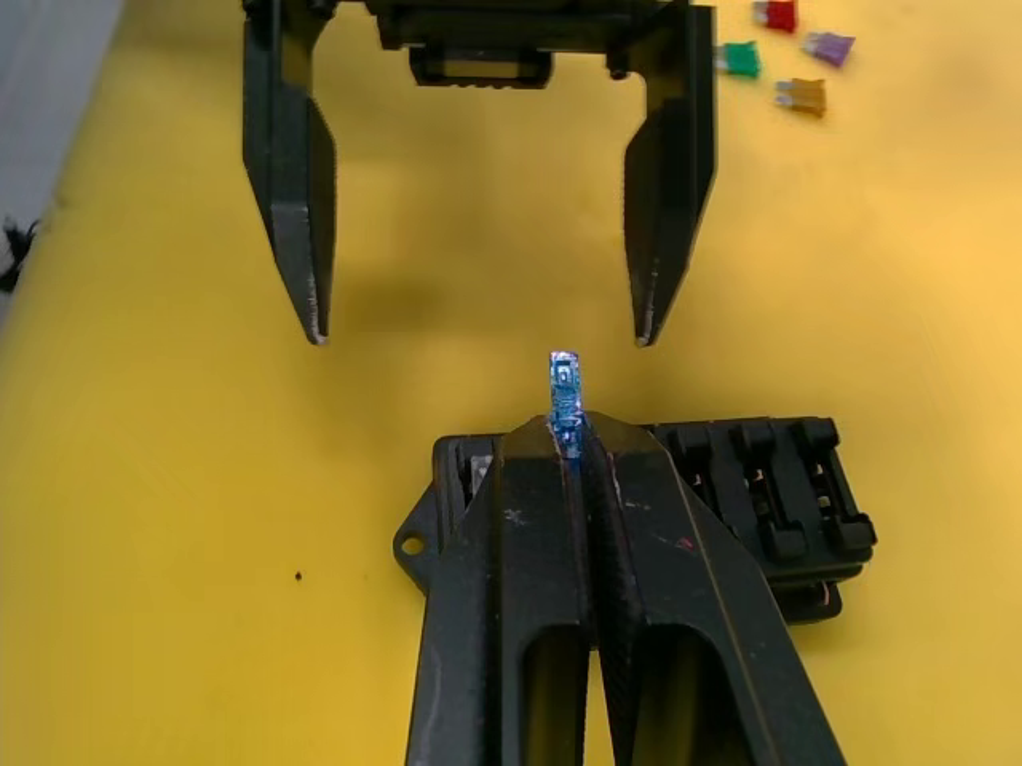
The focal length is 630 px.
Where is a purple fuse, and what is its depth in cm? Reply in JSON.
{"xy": [827, 47], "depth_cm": 27.5}
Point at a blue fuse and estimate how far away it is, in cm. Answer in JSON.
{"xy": [566, 379], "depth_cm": 9.7}
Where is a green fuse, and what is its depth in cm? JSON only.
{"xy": [736, 56], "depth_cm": 26.2}
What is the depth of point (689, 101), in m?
0.135
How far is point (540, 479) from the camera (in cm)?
7.3
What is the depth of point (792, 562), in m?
0.133
